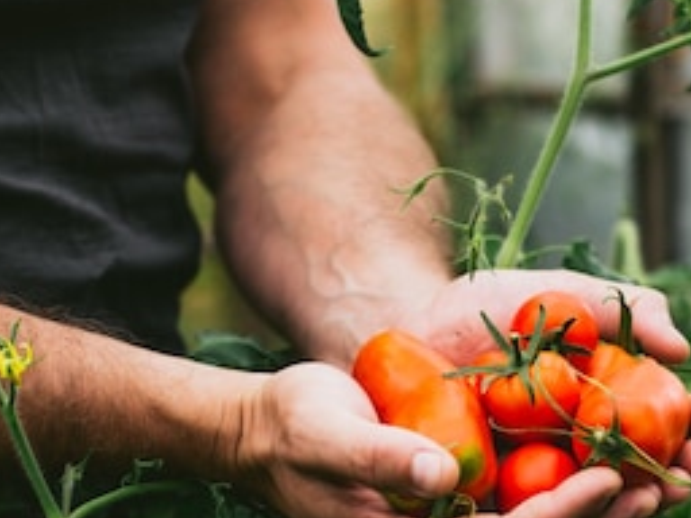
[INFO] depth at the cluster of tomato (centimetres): 145
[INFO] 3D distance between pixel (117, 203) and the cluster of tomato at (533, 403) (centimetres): 39
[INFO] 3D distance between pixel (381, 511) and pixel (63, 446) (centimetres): 18
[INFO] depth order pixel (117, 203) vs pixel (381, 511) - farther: pixel (117, 203)
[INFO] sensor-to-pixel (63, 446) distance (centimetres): 151
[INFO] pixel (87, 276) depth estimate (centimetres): 170
